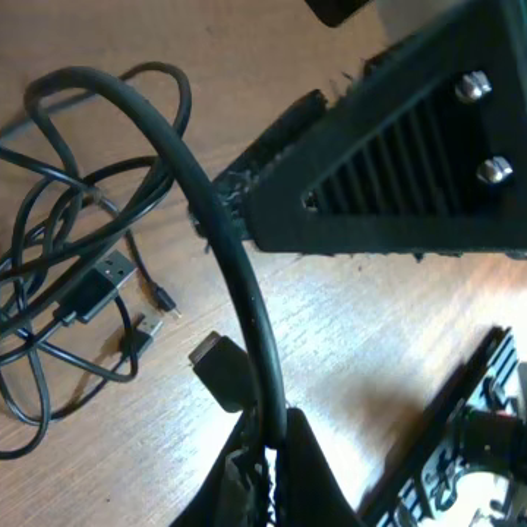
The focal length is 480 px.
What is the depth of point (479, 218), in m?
0.127
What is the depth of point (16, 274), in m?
0.245
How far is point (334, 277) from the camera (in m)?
0.437
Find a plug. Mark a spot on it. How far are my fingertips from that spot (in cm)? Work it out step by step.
Where the fingertips would meet: at (278, 432), depth ≈ 9.5 cm
Plug: at (95, 292), depth ≈ 27.1 cm
Ahead = object depth - fingertip depth = 27.1 - 9.5 = 17.6 cm
Right of the fingertips ≈ -10.6 cm
Down from the fingertips ≈ -1.8 cm
Total distance = sqrt(ahead^2 + right^2 + down^2) = sqrt(17.6^2 + (-10.6)^2 + (-1.8)^2) = 20.6 cm
